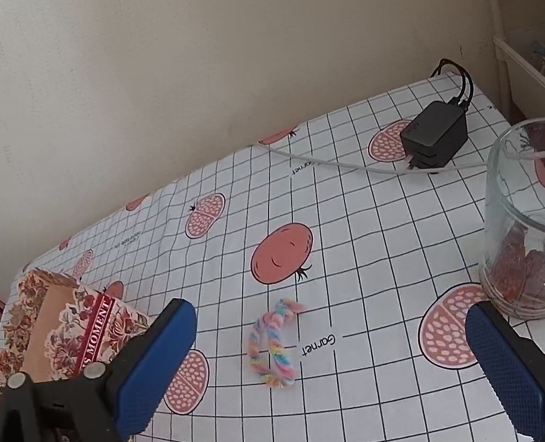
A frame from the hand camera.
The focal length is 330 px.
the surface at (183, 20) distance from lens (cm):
38
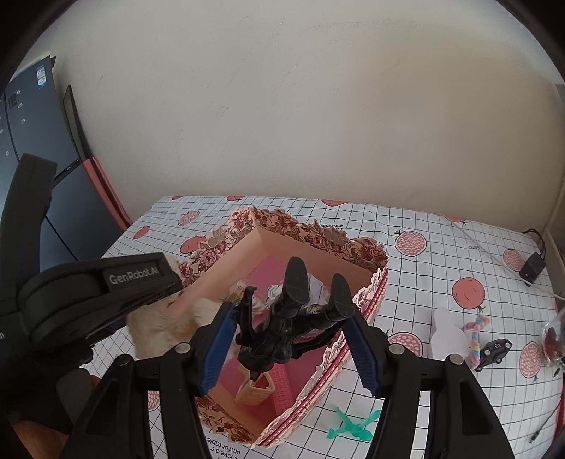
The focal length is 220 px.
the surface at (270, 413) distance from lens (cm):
20
